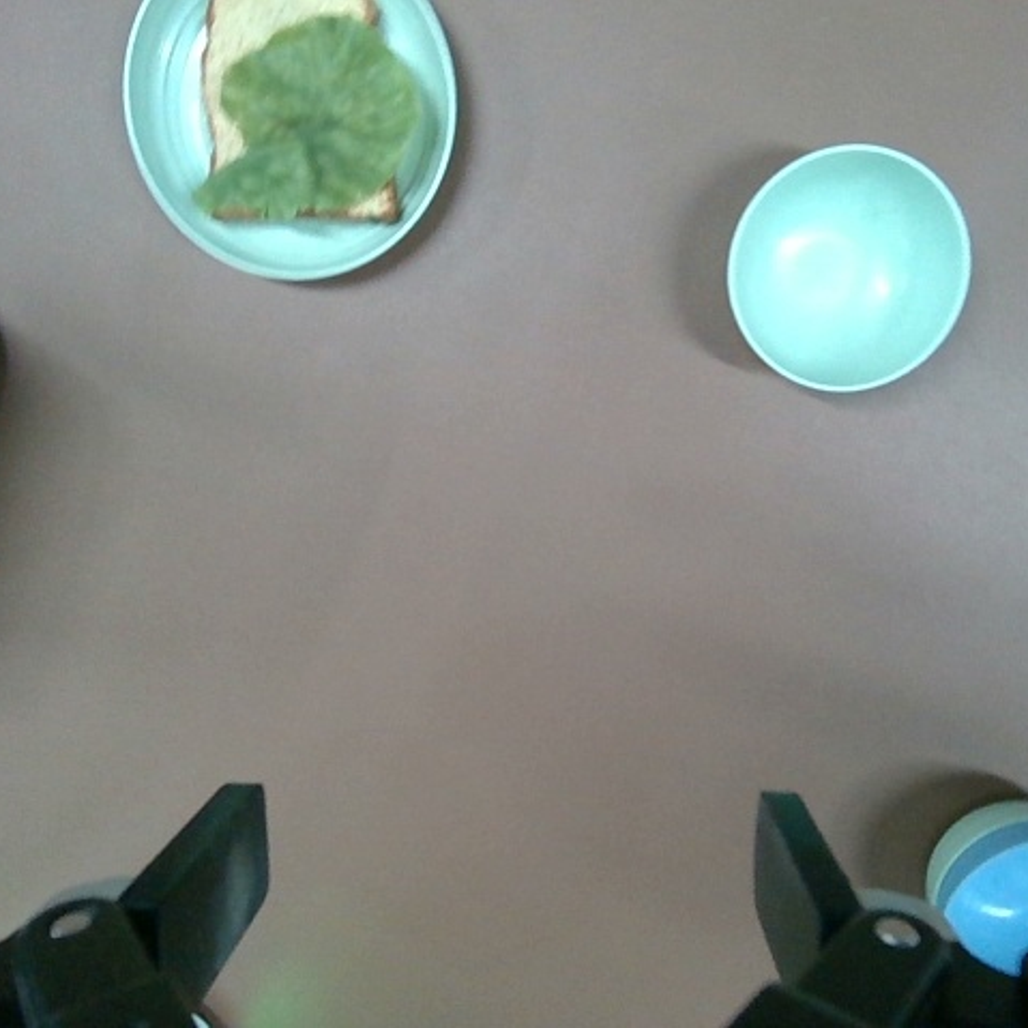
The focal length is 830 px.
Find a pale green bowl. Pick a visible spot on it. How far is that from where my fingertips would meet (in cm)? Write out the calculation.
Where the fingertips would meet: pixel (512, 836), depth ≈ 16.4 cm
Pale green bowl: pixel (850, 256), depth ≈ 50.7 cm
Forward = object depth - fingertip depth = 50.7 - 16.4 = 34.3 cm
Right of the fingertips ≈ 18.6 cm
Down from the fingertips ≈ -22.5 cm
Distance = sqrt(forward^2 + right^2 + down^2) = sqrt(34.3^2 + 18.6^2 + (-22.5)^2) = 45.0 cm
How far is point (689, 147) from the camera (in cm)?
50.6
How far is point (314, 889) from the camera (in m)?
0.633
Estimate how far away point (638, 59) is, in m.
0.496
